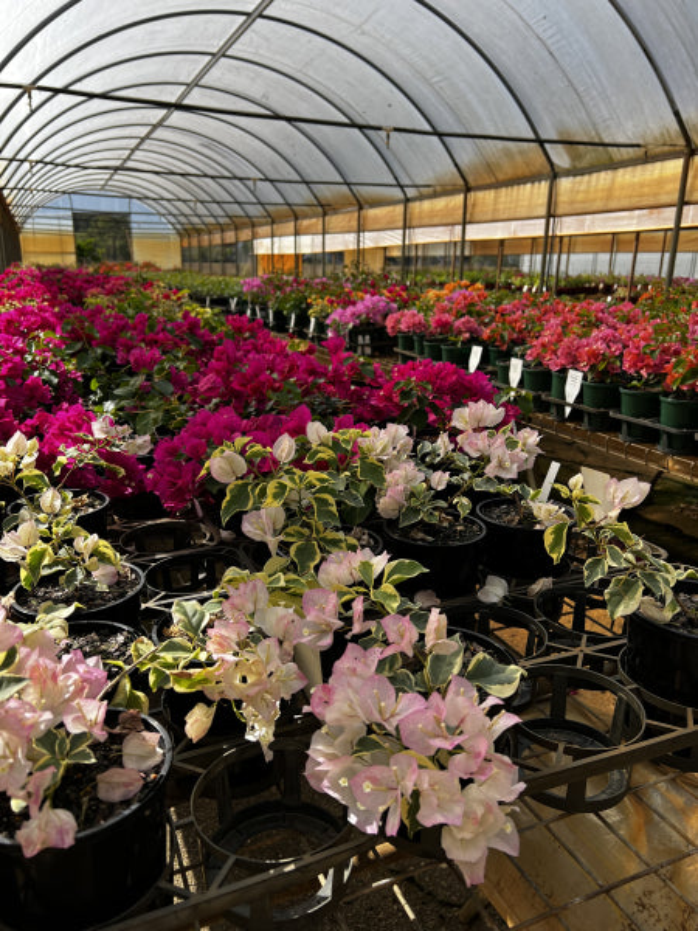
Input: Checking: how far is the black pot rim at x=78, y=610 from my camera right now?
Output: About 138.0cm.
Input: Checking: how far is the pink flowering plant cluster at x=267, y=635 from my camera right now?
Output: About 118.5cm.
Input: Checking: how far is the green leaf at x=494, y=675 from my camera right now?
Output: About 109.4cm.
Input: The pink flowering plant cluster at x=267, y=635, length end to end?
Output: About 31.6cm.
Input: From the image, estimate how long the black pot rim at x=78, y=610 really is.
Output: 19.2cm or so.
